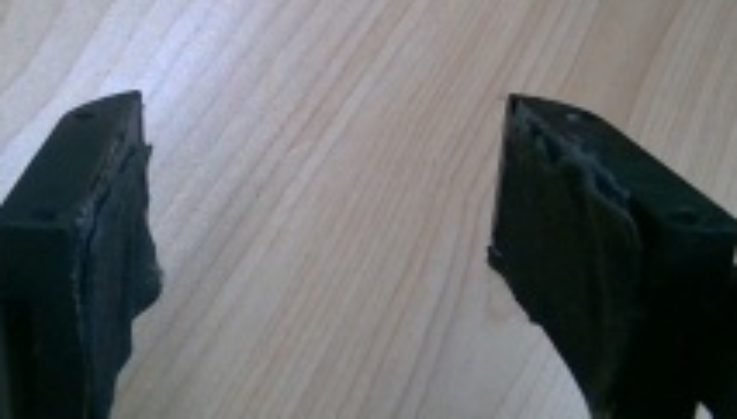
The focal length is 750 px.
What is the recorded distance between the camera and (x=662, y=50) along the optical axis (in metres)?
0.23

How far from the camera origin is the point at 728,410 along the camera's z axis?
0.259 feet

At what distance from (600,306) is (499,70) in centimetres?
12.7

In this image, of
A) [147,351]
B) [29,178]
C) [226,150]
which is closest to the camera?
[29,178]

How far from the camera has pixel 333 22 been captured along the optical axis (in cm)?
18.9

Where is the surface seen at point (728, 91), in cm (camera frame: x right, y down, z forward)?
(10.2, -3.4, 23.0)

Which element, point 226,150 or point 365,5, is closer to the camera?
point 226,150

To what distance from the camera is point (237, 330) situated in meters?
0.15

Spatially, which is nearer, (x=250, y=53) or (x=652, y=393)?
(x=652, y=393)

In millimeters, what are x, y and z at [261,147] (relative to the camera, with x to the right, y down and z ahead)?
(-25, -14, 170)

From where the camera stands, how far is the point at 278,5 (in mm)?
185

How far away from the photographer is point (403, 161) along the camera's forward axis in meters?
0.18

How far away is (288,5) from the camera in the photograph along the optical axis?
0.612 ft

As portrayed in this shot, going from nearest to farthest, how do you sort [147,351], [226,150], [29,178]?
[29,178]
[147,351]
[226,150]

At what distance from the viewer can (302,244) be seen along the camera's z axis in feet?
0.54

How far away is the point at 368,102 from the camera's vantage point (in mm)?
185

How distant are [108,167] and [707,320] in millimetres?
63

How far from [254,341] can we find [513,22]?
4.54 inches

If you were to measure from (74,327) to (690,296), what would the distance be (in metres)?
0.06

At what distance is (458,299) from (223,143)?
63 mm

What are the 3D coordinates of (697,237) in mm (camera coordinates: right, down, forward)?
(30, 2, 76)

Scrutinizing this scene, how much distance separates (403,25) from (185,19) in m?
0.06

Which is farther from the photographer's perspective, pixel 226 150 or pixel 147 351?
pixel 226 150
